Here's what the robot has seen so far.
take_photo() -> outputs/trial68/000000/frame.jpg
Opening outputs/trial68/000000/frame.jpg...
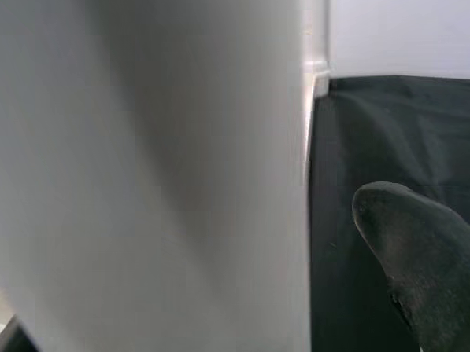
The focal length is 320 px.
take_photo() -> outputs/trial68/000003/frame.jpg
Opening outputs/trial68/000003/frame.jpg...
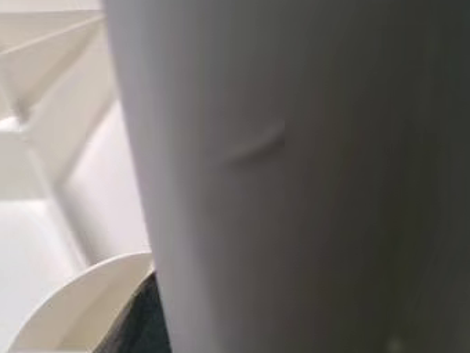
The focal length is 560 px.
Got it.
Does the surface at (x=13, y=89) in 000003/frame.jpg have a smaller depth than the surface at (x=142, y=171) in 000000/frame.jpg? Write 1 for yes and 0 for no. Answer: 0
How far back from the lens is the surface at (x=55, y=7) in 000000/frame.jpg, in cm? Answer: 13.2 cm.
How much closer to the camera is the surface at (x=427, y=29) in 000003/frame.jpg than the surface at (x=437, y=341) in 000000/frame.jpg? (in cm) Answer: 2.1 cm.
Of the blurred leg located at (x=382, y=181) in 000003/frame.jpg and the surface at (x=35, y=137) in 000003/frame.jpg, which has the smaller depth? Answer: The blurred leg located at (x=382, y=181) in 000003/frame.jpg.
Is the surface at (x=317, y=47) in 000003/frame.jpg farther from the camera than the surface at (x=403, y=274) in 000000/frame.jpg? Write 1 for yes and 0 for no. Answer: 0
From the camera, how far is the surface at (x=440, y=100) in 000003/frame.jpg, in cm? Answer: 4.4 cm.
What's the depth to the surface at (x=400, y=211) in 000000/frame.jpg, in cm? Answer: 8.1 cm.
